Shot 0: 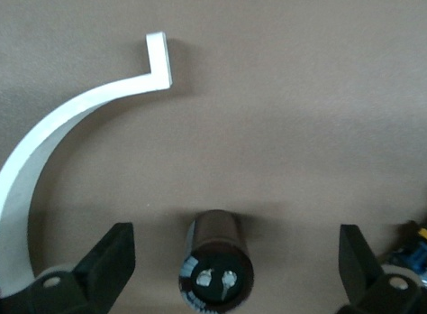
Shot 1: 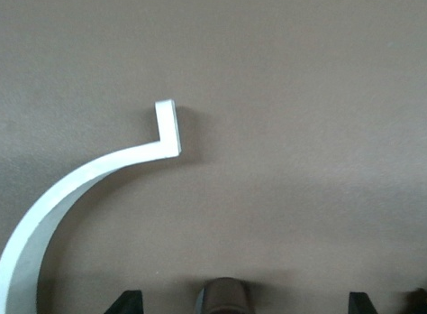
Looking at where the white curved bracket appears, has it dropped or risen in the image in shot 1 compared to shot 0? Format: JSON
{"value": "dropped"}

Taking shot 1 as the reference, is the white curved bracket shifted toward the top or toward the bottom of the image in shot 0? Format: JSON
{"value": "toward the top"}

